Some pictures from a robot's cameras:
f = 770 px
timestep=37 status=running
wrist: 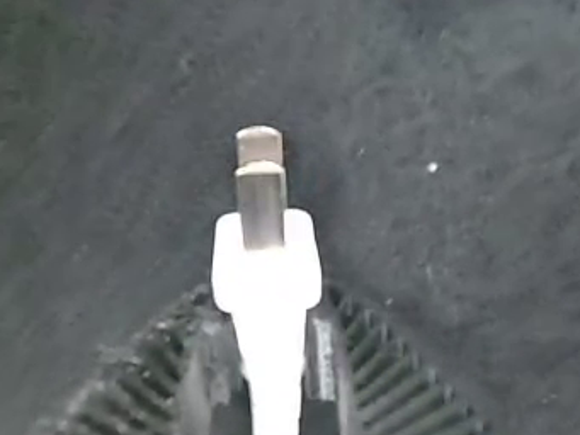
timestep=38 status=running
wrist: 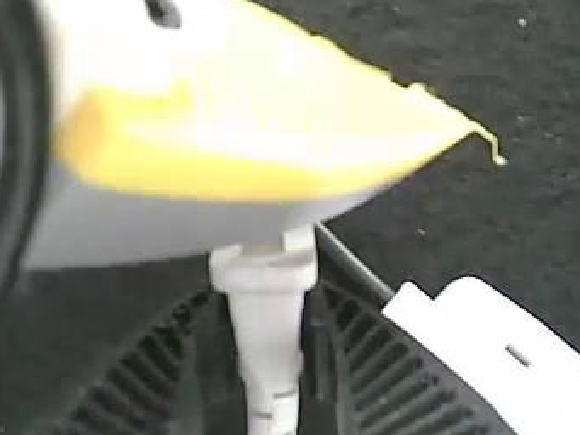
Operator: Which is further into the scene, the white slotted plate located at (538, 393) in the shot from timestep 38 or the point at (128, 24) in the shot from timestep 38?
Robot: The white slotted plate located at (538, 393) in the shot from timestep 38
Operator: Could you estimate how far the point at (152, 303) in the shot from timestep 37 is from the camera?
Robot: Approximately 12.3 centimeters
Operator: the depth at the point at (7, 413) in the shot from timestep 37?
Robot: Approximately 12.5 centimeters
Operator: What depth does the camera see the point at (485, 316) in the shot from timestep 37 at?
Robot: Approximately 13.0 centimeters
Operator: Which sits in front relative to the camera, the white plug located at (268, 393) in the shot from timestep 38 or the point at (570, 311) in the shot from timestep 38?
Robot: The white plug located at (268, 393) in the shot from timestep 38
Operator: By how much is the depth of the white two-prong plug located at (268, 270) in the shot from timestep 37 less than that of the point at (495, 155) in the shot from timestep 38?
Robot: 7.0 centimeters
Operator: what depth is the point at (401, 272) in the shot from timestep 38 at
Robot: Approximately 17.2 centimeters
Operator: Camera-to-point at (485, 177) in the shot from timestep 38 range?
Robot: Approximately 17.8 centimeters
